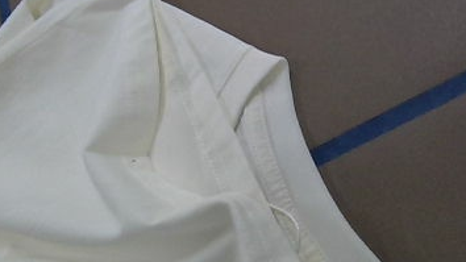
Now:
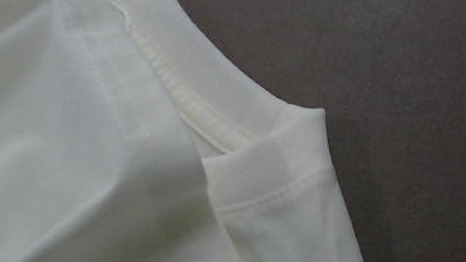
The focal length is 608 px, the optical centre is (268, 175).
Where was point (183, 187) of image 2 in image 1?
out of view
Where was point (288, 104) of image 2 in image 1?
out of view
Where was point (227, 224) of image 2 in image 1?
out of view
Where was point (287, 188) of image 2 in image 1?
out of view
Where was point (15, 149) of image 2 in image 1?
out of view
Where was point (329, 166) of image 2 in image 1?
out of view
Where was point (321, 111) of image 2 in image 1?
out of view
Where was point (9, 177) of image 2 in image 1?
out of view
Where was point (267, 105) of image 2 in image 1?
out of view
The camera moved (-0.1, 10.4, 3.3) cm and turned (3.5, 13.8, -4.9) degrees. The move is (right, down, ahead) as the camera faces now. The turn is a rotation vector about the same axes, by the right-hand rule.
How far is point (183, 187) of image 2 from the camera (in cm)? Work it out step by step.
Match in image 1: out of view, so can't triangulate
Depth ≈ 20.0 cm
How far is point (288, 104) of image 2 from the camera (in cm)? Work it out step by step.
Match in image 1: out of view, so can't triangulate
Depth ≈ 22.4 cm
